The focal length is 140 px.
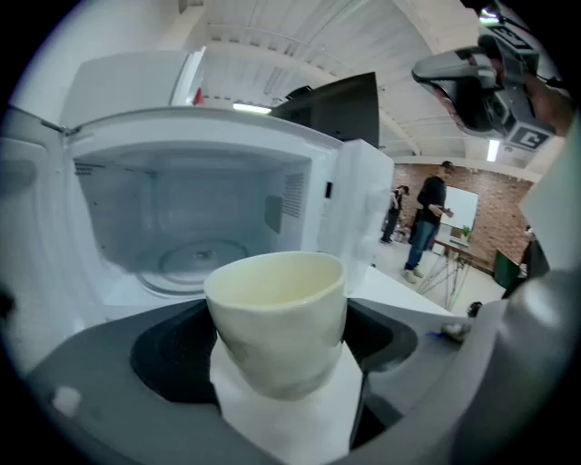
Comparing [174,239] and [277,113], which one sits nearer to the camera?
[174,239]

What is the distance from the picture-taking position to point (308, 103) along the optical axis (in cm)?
77.3

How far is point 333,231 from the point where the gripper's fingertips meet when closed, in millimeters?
109

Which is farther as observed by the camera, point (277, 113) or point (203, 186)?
point (277, 113)

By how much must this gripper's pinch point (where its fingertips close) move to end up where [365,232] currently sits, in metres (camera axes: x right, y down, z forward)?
(0.104, -0.050, 0.086)

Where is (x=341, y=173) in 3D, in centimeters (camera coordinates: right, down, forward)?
(6.7, -7.8, 17.3)

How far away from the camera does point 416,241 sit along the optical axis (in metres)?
1.54

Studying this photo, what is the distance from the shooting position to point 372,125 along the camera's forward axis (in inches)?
21.90

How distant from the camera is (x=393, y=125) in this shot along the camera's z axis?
234.4cm

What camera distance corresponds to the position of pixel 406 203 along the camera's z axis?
3743 millimetres

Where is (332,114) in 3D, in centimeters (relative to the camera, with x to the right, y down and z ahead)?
(25.0, -71.7, 68.6)

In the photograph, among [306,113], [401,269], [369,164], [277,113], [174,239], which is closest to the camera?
[369,164]

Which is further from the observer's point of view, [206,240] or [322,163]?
[206,240]

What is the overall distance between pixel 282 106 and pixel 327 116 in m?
0.50

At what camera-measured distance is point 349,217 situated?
178mm

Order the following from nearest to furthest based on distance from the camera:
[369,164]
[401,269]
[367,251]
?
[369,164], [367,251], [401,269]

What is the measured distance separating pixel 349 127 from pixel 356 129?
0.05 meters

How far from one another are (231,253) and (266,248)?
0.08 m

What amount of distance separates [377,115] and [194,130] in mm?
846

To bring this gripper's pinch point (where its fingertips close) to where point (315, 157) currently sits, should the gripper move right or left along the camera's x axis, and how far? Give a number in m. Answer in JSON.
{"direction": "right", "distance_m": 0.023}

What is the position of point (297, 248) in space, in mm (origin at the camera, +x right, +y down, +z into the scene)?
(7, 27, 199)

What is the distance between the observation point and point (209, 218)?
0.33m

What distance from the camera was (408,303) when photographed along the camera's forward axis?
0.714ft

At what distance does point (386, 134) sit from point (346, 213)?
4.36 metres

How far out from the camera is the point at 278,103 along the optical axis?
7.124ft

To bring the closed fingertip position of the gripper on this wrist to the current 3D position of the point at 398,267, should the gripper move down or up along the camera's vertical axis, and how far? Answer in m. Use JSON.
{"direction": "down", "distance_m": 0.583}

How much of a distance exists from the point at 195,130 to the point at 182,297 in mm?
207
